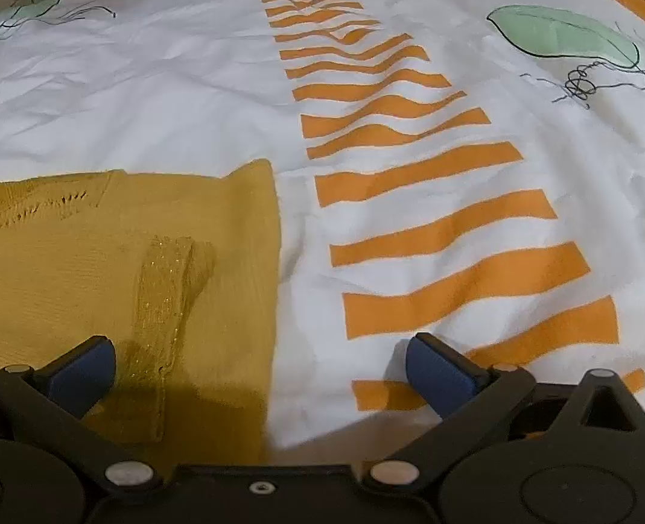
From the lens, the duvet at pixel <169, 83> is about 25.6cm away.
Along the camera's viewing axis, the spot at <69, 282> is 15.0cm out.
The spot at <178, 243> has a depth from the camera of 16.1cm.
